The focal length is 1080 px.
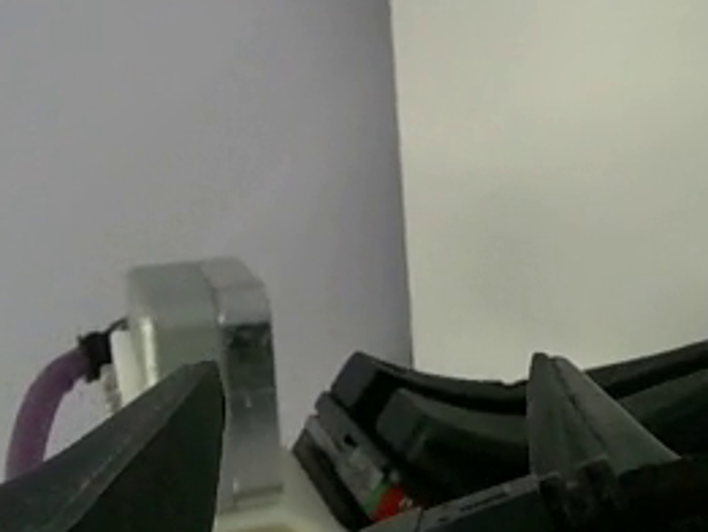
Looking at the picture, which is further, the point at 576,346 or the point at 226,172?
the point at 226,172

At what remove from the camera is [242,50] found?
709 millimetres

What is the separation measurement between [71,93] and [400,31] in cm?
21.0

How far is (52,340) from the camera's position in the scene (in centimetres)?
70.5

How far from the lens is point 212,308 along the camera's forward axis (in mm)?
196

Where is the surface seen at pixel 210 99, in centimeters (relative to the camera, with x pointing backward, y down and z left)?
(-70.8, -11.0, 9.4)

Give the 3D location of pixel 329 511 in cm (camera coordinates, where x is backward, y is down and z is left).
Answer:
(-22.9, 5.2, 0.5)

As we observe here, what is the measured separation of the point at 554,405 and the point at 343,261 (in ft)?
2.09

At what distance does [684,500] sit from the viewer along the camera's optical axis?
91 millimetres

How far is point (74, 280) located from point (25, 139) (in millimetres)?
95

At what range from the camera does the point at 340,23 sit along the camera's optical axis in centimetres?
72.6

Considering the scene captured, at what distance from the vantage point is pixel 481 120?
0.57 metres

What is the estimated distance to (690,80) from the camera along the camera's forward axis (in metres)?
0.39

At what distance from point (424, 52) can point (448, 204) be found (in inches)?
3.55

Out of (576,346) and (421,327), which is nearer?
(576,346)

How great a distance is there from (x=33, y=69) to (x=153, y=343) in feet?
1.72

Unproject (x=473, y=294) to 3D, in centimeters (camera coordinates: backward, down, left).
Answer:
(-61.0, 1.6, -6.8)

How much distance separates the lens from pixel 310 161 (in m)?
0.74

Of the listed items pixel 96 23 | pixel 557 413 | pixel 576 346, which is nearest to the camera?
pixel 557 413

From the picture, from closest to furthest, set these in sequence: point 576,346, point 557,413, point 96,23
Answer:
point 557,413 → point 576,346 → point 96,23

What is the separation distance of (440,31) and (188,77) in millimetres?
188

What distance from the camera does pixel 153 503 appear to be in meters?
0.11

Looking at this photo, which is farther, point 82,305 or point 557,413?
point 82,305
